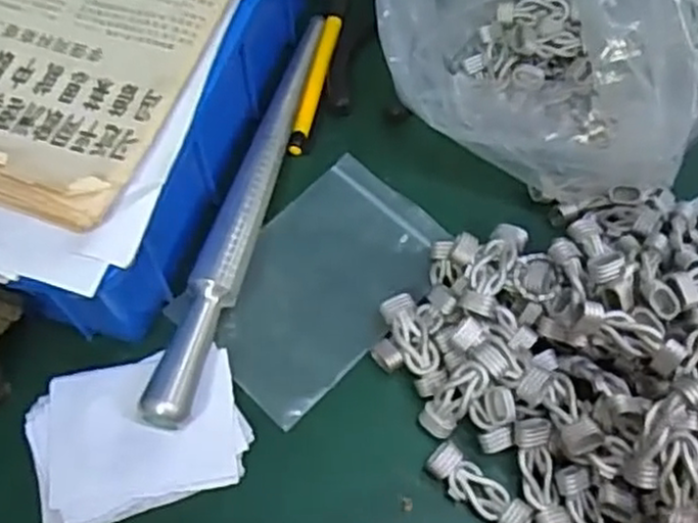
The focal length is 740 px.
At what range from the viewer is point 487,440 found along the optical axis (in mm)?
305

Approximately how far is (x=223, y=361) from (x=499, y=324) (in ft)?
0.393

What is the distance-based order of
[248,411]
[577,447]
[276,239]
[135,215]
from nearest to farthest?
[135,215] < [577,447] < [248,411] < [276,239]

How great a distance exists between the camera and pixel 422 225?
0.361 meters

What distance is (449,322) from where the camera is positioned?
328 mm

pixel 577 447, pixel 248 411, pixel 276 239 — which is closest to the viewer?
pixel 577 447

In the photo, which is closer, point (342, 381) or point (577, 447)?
point (577, 447)

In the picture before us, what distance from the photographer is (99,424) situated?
30.7 centimetres

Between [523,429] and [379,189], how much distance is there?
0.137 metres

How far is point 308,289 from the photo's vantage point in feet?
1.137

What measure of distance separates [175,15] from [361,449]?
0.195 metres

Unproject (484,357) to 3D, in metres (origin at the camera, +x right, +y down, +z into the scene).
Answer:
(0.055, 0.039, 0.302)

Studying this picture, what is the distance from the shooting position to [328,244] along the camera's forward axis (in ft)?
1.173

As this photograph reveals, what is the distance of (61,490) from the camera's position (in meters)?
0.295

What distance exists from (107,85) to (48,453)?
149 mm

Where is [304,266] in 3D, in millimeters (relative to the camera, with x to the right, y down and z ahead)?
(-21, 2, 352)

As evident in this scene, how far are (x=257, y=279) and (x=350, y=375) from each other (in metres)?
0.063

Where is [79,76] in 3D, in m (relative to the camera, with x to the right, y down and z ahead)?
(-0.104, -0.071, 0.287)

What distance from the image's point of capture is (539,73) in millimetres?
373

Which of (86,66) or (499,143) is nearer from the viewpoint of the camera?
(86,66)

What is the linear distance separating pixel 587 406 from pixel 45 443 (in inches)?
8.75

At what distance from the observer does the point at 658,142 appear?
331 millimetres

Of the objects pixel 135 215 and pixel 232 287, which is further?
pixel 232 287
